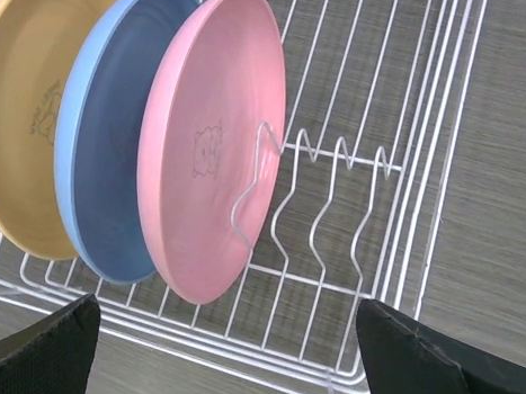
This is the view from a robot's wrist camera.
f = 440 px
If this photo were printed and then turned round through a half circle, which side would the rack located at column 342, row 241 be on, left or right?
left

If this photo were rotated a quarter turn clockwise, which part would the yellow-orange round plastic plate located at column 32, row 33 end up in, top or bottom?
top

